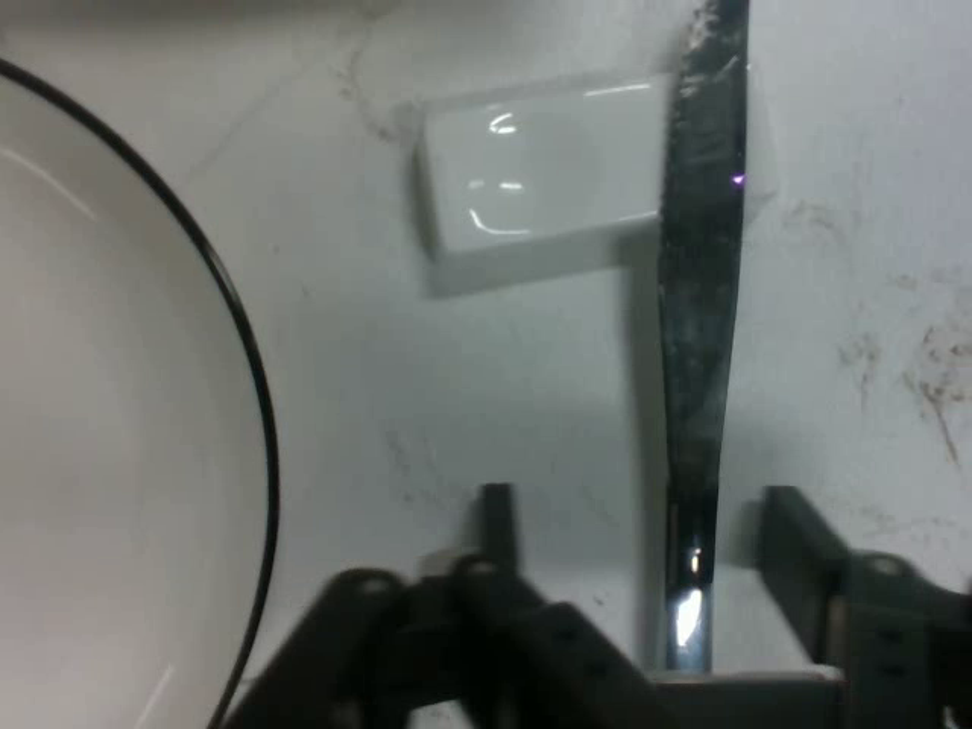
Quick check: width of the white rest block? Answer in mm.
49 mm
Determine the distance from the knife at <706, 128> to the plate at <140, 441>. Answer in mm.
135 mm
